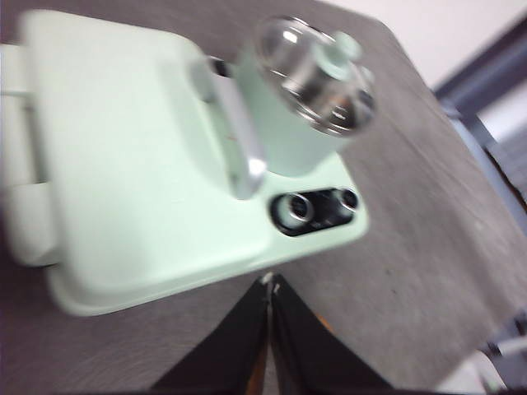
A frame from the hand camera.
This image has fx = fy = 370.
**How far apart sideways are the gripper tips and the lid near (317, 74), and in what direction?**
I'd say 0.047 metres to the right.

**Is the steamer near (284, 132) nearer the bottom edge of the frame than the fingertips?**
No.

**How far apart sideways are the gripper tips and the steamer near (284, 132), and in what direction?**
I'd say 0.013 metres to the right.

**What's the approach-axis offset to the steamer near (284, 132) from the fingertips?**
Roughly 0.263 metres ahead of the tips.

